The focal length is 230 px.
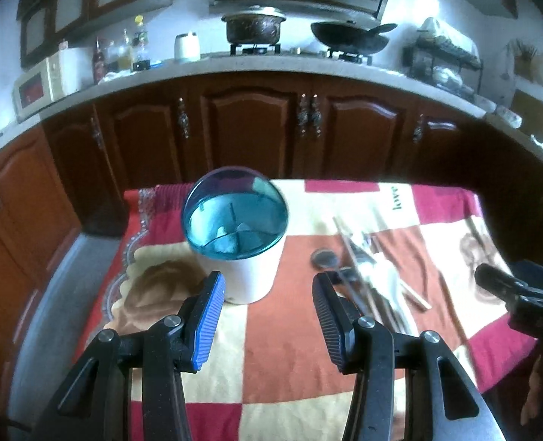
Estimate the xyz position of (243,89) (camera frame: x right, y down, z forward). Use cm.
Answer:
(-8.4, -41.0, 63.7)

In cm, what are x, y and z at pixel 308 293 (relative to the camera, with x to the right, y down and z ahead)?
(5.3, 10.3, 31.3)

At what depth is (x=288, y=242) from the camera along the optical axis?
1.270ft

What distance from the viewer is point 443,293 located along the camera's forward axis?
29.5cm

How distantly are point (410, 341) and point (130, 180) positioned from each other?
103.2cm

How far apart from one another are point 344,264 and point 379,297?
80mm

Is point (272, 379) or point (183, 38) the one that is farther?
point (183, 38)

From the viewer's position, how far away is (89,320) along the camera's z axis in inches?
9.84

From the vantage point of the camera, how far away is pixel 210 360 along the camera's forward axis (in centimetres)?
23.1

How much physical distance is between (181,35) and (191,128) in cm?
40.8

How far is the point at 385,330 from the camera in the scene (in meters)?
0.071

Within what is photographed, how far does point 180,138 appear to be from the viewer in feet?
2.410

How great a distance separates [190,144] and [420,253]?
2.491ft

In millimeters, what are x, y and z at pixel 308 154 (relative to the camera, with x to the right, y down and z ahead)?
(129, -231, 784)

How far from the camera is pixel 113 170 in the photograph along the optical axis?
797mm

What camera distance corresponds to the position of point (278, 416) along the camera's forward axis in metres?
0.182

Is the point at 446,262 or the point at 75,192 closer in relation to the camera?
the point at 446,262

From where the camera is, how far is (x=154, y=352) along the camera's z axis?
0.059 metres

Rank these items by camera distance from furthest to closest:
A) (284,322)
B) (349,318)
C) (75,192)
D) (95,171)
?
(75,192) → (95,171) → (284,322) → (349,318)

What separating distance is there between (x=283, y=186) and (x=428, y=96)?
67.2cm

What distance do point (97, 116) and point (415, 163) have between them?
1.267m

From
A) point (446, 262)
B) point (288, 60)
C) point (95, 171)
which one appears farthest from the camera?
point (95, 171)

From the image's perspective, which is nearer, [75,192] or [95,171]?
[95,171]
